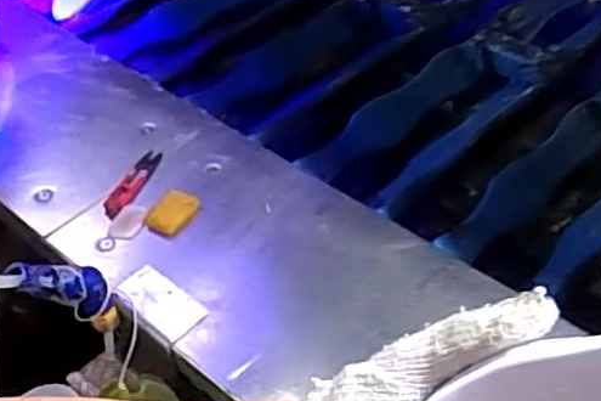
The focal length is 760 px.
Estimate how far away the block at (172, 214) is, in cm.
73.9
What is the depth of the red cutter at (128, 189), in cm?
78.1
